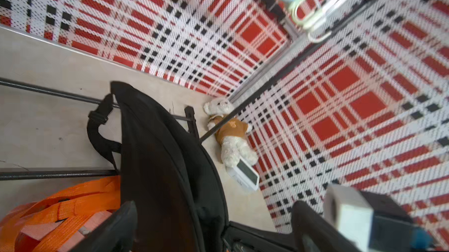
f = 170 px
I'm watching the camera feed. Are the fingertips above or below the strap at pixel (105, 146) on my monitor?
Below
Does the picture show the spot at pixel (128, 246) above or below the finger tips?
Below
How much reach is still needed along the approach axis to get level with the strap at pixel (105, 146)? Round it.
Around 0.26 m
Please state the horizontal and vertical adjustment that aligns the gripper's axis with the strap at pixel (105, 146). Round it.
Left: 0.25 m, down: 0.15 m
